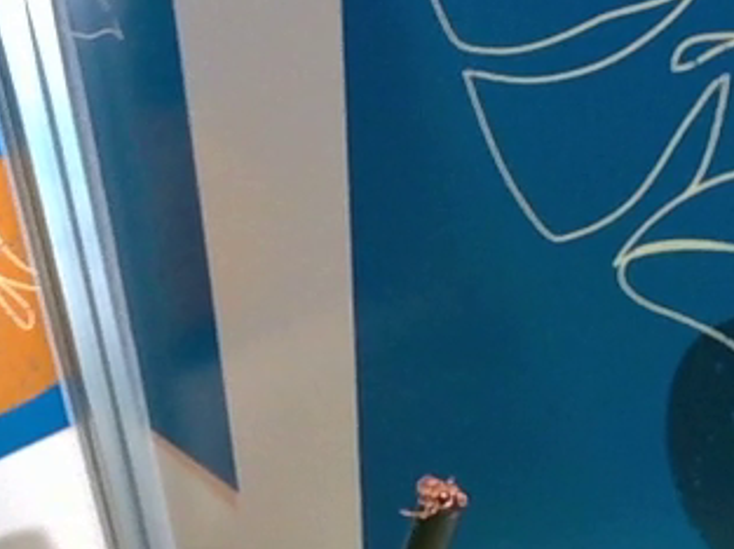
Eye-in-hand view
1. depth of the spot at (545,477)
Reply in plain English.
I'd say 13.4 inches.
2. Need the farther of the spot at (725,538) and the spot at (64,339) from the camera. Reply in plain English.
It would be the spot at (64,339).
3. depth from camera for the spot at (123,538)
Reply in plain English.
25.1 inches or so.
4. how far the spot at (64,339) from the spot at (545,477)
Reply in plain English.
approx 13.8 inches
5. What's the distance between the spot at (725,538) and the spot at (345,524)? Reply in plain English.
The distance is about 8.6 inches.
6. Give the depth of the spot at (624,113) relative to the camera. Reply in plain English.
10.7 inches.
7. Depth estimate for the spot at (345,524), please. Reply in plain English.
Depth: 18.1 inches.
